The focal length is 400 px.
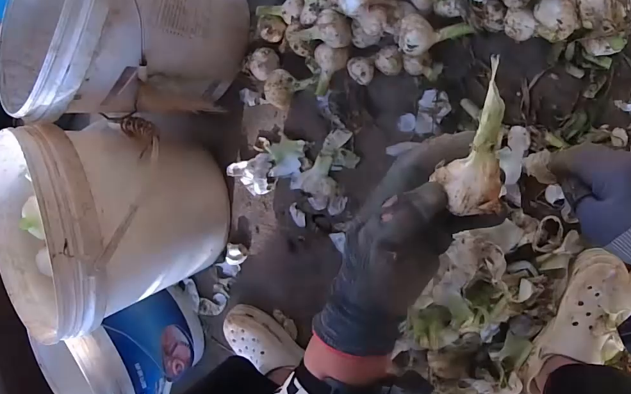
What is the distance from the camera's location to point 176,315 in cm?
73.5

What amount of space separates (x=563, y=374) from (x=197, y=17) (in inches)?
30.00

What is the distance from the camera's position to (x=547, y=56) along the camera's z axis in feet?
1.444

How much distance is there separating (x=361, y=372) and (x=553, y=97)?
0.424m

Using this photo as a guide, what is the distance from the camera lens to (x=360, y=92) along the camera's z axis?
0.560 m

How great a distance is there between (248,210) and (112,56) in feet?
1.151

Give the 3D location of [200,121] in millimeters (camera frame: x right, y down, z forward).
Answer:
(-188, -114, 609)

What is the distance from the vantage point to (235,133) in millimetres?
663

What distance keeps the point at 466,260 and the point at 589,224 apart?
25.0 cm

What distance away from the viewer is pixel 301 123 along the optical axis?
614mm

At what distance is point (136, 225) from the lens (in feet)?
1.581

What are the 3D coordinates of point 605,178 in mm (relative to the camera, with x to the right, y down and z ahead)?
(213, -10, 236)

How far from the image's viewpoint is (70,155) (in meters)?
0.427

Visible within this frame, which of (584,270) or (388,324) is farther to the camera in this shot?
(584,270)

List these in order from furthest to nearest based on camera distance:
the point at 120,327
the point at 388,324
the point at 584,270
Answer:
the point at 120,327, the point at 584,270, the point at 388,324

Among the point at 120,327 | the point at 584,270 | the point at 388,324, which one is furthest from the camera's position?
the point at 120,327

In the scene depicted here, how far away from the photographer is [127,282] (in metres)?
0.487

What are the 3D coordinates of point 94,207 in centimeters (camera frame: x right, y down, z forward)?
(-27.2, 1.8, 42.5)

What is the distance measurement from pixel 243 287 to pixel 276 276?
0.245 feet

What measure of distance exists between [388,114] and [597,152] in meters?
0.344

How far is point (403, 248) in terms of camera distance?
247mm
